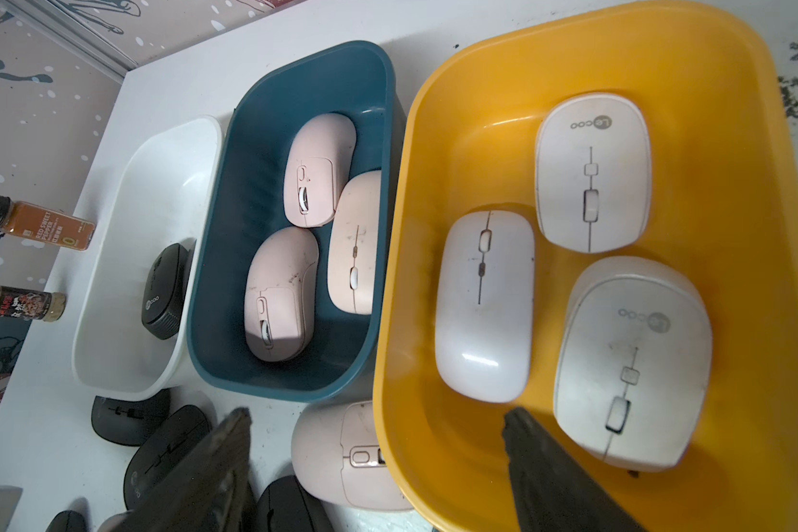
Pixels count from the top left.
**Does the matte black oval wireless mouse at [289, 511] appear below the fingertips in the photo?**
yes

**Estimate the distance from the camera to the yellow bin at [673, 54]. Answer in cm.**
16.8

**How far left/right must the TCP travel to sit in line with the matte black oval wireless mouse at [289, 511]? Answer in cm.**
6.1 left

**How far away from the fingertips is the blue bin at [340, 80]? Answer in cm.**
25.9

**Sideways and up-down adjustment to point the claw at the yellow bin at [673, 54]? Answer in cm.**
15.3 right / 9.4 up

